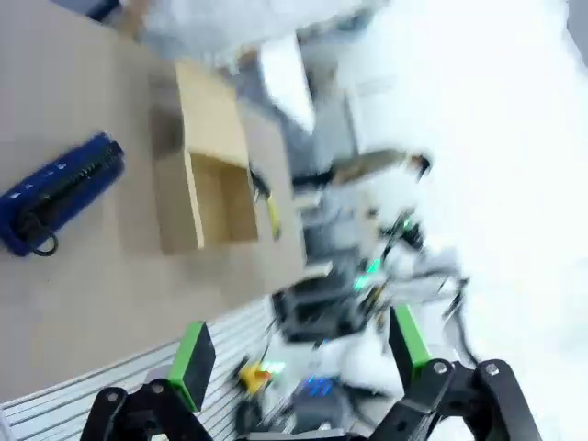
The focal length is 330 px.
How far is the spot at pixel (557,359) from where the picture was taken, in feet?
Measured from the camera, the spot at pixel (557,359) is 10.1 ft away.
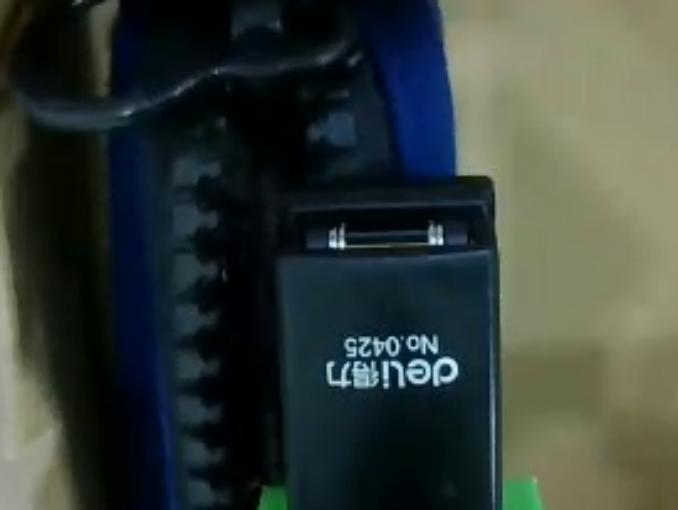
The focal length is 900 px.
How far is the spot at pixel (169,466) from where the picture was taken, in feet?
Measured from the camera, the spot at pixel (169,466) is 0.5 ft away.
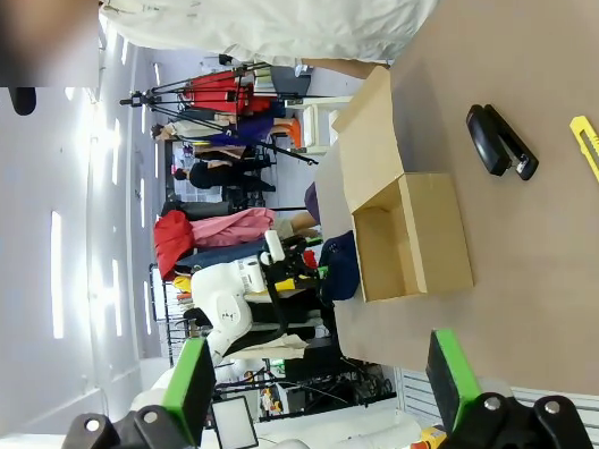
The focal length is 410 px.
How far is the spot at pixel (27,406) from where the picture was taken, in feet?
Measured from the camera, the spot at pixel (27,406) is 7.0 ft away.
